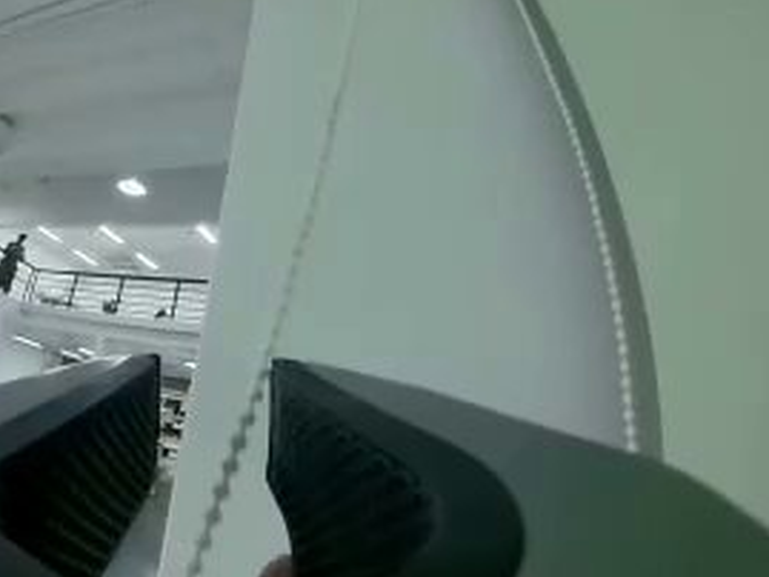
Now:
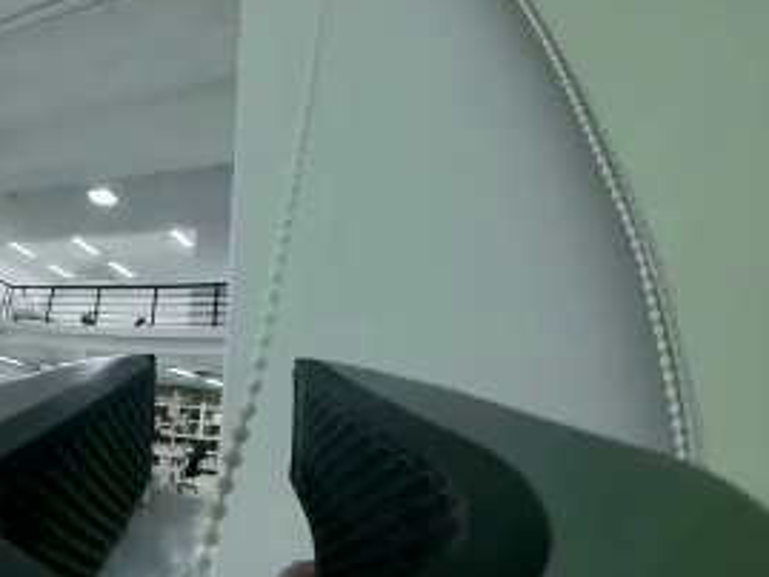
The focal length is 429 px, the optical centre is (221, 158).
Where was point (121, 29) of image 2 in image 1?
[156, 24]
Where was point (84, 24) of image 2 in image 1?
[119, 16]
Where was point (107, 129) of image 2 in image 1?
[137, 122]
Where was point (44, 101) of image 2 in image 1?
[77, 90]
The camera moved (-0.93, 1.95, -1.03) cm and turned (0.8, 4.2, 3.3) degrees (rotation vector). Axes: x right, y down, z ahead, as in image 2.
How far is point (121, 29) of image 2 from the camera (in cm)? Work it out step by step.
Same point in image 1: (156, 24)
Lens distortion: small
With the camera's turn undone = (156, 24) rotated by (-0.8, -4.2, -3.3) degrees = (116, 34)
Shift in x = 116 - 121 = -5 px, too small to triangulate
Estimated depth ≈ 153.1 cm
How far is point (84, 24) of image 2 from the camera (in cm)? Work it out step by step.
Same point in image 1: (119, 16)
Lens distortion: small
With the camera's turn undone = (119, 16) rotated by (-0.8, -4.2, -3.3) degrees = (78, 27)
Shift in x = 78 - 84 = -6 px, too small to triangulate
Estimated depth ≈ 151.5 cm
